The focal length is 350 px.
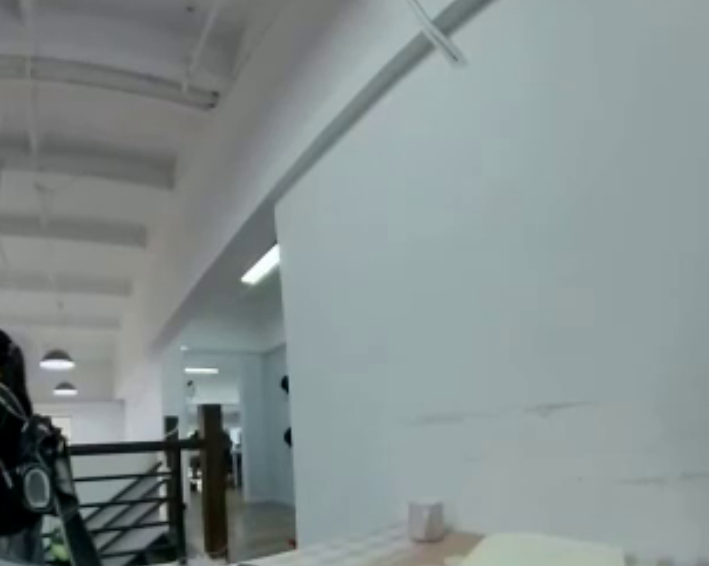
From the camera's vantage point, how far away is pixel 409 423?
3.169ft

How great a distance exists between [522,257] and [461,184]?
26.6cm

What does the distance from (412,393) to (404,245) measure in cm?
42.7

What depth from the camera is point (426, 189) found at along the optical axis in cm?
109.5

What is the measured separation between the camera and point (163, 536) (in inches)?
96.92

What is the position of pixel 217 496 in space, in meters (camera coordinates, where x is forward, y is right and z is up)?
(2.011, -0.888, -1.457)

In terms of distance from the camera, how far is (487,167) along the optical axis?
958 millimetres

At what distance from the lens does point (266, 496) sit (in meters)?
4.138

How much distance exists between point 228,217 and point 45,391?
4.662m

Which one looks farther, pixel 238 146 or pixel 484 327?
pixel 238 146

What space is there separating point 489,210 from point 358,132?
0.638 meters

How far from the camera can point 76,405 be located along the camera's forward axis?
4085mm

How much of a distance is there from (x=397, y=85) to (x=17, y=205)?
12.765 feet

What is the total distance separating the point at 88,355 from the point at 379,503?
214.62 inches

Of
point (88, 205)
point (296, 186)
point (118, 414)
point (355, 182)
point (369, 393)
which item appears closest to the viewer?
point (369, 393)

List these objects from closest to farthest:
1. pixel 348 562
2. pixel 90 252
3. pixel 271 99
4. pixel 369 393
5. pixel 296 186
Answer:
pixel 348 562, pixel 369 393, pixel 296 186, pixel 271 99, pixel 90 252

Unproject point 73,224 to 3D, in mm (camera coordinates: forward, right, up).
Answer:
(3441, -3157, 923)

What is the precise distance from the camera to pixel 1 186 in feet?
8.037

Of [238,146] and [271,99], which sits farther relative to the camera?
[238,146]

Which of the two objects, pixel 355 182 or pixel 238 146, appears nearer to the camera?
pixel 355 182

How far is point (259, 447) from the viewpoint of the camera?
14.305 feet

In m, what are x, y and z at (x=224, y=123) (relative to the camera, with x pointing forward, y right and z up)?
(2.384, -0.815, 1.142)

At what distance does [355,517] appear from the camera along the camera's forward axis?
39.60 inches
